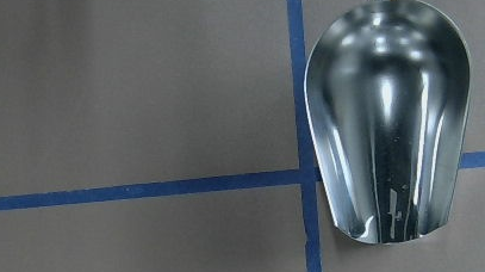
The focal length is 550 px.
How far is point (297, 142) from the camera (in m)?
0.38
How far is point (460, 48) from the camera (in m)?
0.32
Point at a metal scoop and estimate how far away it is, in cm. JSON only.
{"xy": [389, 65], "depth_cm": 33.8}
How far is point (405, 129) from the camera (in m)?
0.34
